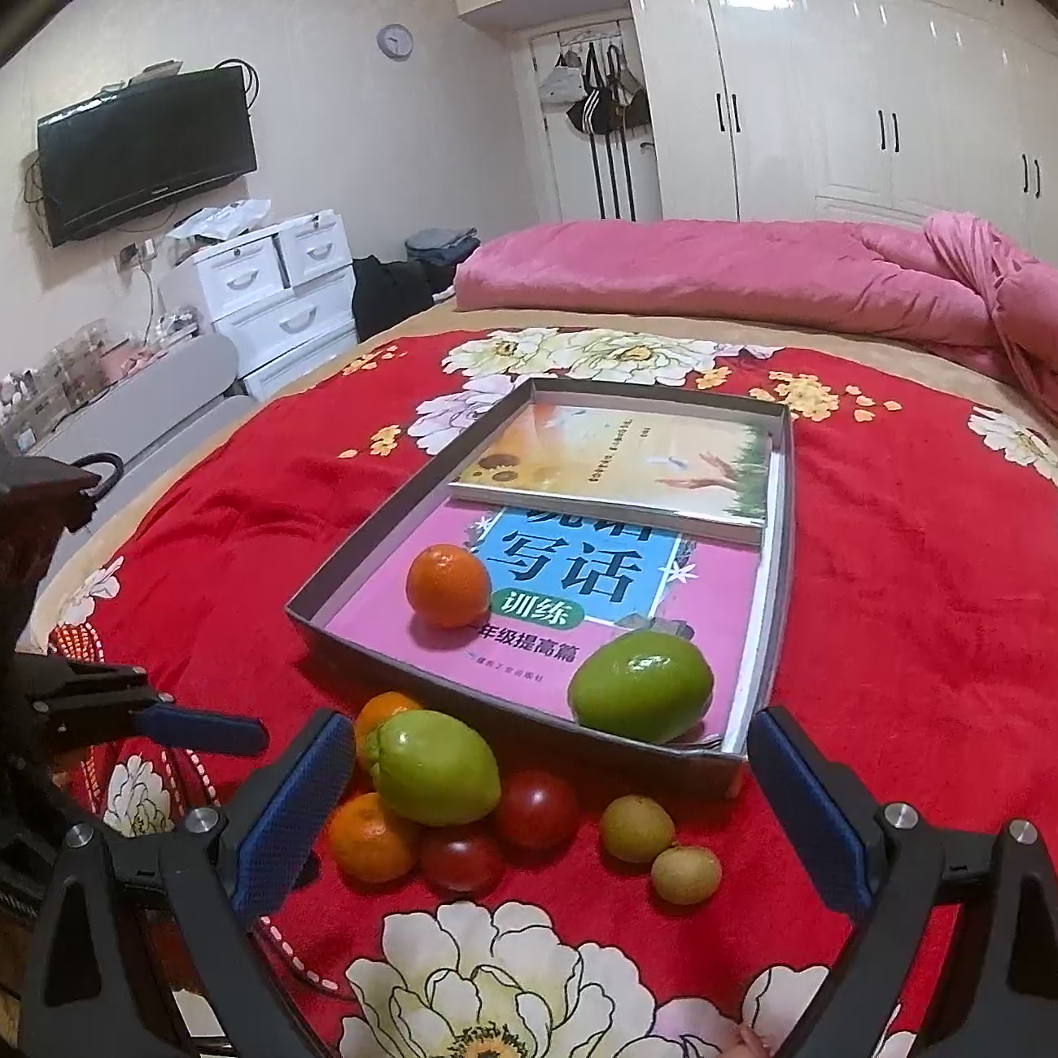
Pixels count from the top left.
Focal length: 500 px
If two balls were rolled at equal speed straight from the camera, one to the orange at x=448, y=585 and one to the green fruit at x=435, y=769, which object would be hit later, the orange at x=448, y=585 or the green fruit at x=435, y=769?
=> The orange
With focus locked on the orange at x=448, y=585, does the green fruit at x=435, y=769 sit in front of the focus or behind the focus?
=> In front of the focus
